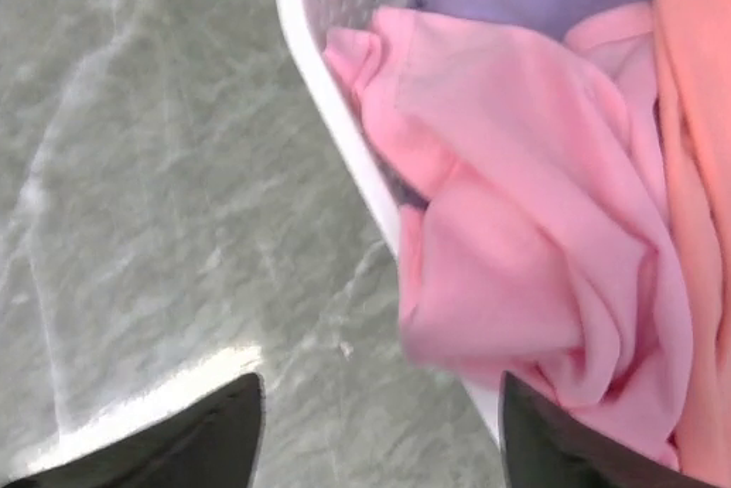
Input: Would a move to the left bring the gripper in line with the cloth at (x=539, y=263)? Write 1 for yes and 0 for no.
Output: 0
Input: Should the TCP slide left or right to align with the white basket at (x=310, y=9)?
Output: For the white basket at (x=310, y=9), it's left.
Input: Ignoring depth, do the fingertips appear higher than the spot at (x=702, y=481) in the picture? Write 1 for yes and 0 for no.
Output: 1.
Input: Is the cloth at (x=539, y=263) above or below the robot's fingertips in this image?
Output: The cloth at (x=539, y=263) appears above the robot's fingertips in the image.
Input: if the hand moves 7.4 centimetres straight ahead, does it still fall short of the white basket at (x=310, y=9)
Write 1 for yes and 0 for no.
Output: 1
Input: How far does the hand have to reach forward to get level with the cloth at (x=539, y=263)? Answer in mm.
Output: It's 53 millimetres.
